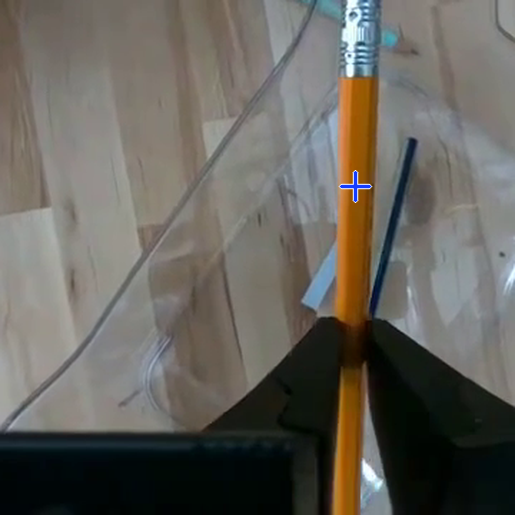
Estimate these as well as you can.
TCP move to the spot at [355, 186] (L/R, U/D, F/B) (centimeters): left by 0.3, then up by 3.8, then back by 0.5
